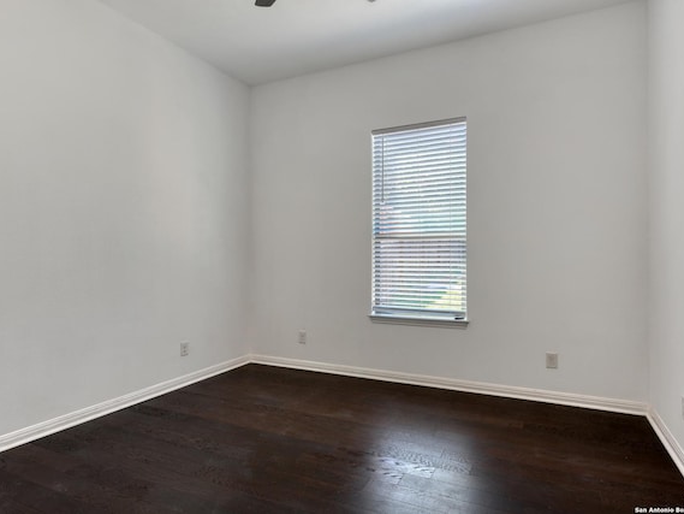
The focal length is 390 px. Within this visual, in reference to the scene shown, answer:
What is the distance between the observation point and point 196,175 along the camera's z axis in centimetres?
369

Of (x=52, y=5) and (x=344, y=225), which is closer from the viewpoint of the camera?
(x=52, y=5)

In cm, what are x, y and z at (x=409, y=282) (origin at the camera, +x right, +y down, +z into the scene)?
(61, 23, 355)

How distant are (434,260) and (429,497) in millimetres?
1980

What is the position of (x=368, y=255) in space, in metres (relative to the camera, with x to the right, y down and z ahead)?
(0.25, -0.01, 3.69)

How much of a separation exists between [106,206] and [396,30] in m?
2.60

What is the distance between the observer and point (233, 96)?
4.11 meters

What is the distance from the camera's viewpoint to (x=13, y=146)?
242 centimetres

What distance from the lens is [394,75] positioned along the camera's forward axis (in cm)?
354

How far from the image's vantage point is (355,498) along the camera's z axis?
1.82m

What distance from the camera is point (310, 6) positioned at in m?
2.87

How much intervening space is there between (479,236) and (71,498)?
119 inches

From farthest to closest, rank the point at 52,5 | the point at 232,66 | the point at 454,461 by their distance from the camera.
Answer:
the point at 232,66
the point at 52,5
the point at 454,461

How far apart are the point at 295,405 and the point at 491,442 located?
56.0 inches

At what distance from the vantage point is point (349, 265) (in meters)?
3.77

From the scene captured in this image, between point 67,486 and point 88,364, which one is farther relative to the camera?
point 88,364

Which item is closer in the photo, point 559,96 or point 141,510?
point 141,510

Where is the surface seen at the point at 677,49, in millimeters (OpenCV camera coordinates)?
(1850, -1139, 2120)

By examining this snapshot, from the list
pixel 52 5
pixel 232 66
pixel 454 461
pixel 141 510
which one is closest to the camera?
pixel 141 510

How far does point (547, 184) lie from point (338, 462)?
246 centimetres

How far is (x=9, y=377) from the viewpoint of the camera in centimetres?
241

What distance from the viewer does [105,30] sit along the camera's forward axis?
291 centimetres

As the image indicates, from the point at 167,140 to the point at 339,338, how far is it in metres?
2.35
